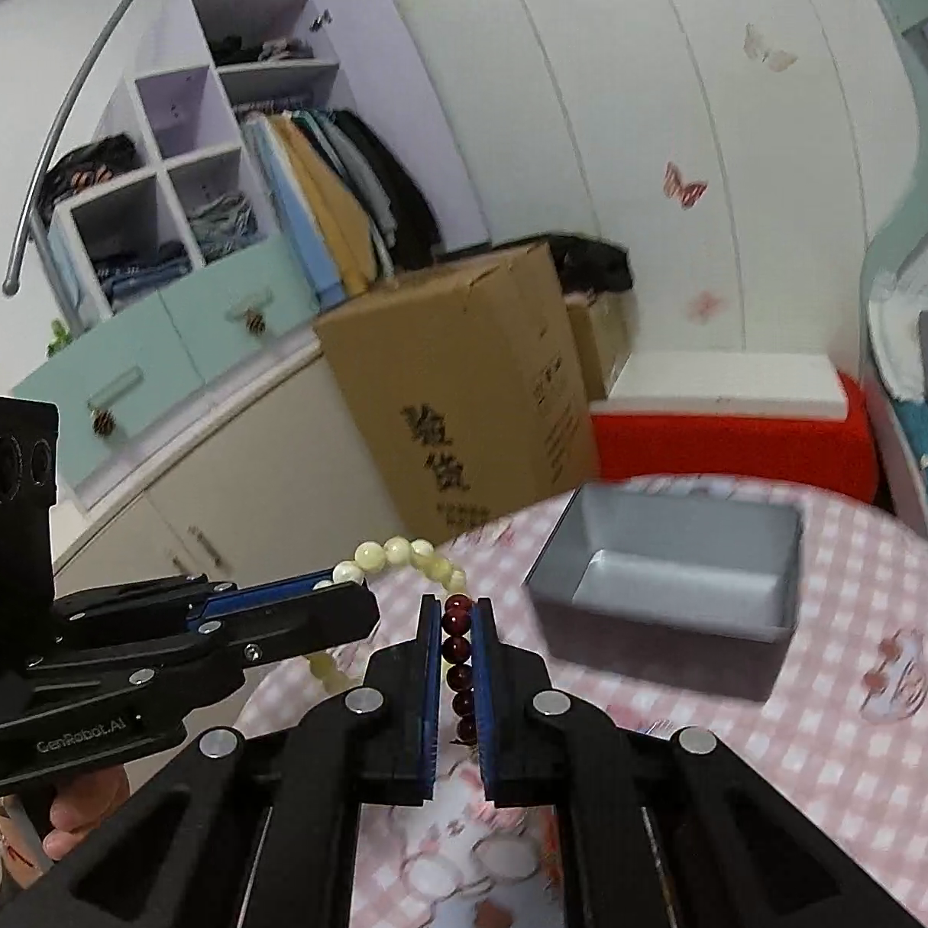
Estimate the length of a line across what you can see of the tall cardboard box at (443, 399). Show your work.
Physical span ~ 52.4 cm
Edges: (361, 433), (574, 346)
Apparent span = sqrt((574 - 361)**2 + (433 - 346)**2) = 230 px
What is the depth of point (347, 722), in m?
0.072
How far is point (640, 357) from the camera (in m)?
1.294
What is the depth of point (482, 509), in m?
1.055
